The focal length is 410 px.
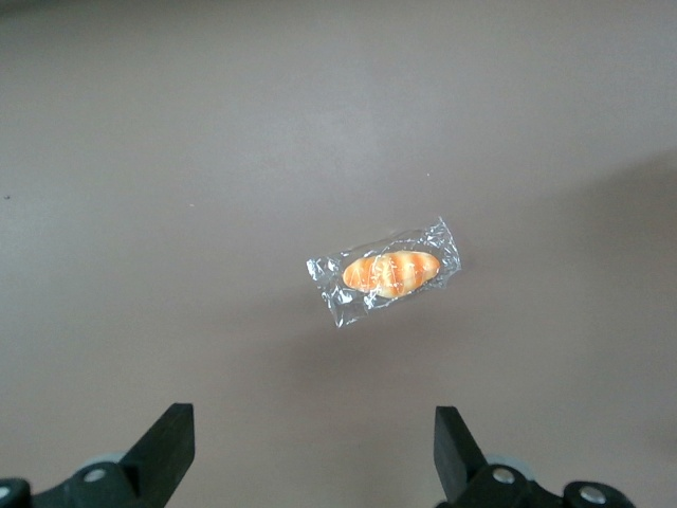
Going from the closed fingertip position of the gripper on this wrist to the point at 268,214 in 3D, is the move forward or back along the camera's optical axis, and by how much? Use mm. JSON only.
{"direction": "forward", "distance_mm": 408}

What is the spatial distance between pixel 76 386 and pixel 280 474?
0.325 metres

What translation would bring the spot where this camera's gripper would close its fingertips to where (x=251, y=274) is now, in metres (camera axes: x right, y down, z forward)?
(-0.115, -0.031, 0.415)

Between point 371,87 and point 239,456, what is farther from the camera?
point 239,456

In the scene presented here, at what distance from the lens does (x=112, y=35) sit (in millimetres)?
539

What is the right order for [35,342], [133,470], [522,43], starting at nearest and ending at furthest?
1. [133,470]
2. [522,43]
3. [35,342]

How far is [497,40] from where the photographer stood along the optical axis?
0.543 metres

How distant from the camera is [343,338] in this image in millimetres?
589

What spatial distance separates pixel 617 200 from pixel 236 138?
1.757ft

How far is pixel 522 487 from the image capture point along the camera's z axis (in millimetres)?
98

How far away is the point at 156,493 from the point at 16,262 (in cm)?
61.2

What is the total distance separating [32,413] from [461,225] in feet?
2.217

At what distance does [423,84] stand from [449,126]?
6.6 centimetres

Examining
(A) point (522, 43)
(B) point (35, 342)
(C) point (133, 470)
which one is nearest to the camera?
(C) point (133, 470)

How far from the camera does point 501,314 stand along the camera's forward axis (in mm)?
589

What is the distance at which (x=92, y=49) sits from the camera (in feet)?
1.776

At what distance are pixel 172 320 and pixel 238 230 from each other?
0.524 ft

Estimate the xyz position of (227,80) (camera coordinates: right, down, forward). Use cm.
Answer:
(-15.3, -24.0, 54.9)

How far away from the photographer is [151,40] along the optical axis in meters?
0.540

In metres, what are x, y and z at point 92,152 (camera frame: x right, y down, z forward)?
(-0.341, -0.147, 0.559)

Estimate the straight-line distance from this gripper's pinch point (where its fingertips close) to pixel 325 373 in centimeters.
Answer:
44.6

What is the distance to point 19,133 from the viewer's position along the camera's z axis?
556mm

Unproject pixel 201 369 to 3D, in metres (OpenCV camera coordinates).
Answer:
(-0.202, 0.159, 0.590)

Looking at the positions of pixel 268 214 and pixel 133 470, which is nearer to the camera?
pixel 133 470

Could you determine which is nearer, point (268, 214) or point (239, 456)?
point (268, 214)

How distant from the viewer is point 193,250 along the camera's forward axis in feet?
1.883

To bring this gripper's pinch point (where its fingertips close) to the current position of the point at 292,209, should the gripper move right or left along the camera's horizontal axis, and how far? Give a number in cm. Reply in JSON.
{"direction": "left", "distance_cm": 5.6}
